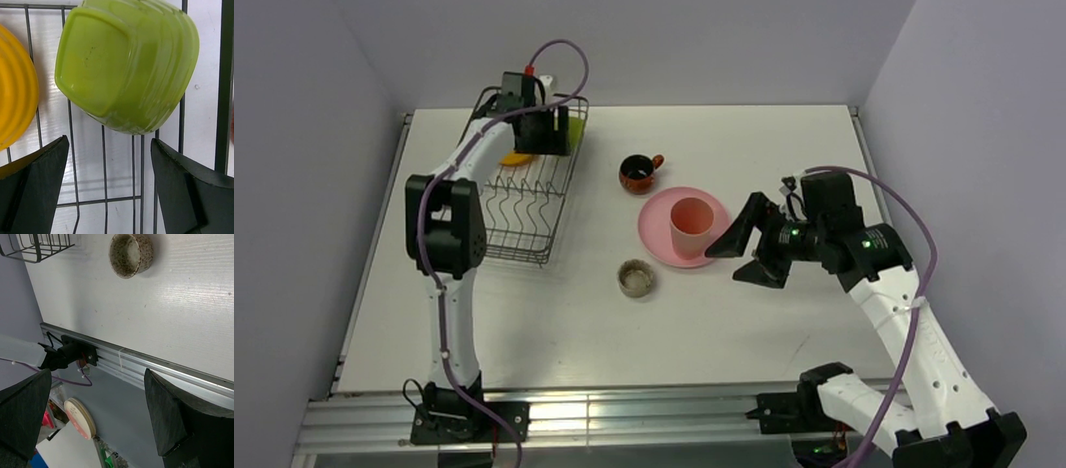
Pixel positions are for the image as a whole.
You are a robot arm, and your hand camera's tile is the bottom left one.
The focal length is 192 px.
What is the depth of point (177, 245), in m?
0.28
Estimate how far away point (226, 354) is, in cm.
29.1
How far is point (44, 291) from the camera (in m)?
0.69
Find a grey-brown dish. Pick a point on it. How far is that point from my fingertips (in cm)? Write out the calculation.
Where the fingertips would meet: at (96, 373), depth ≈ 14.9 cm
Grey-brown dish: at (131, 254), depth ≈ 34.0 cm
Ahead = object depth - fingertip depth = 34.0 - 14.9 = 19.1 cm
Right of the fingertips ≈ 5.6 cm
Down from the fingertips ≈ -18.9 cm
Straight-line distance = √(ahead² + right² + down²) = √(19.1² + 5.6² + (-18.9)²) = 27.4 cm
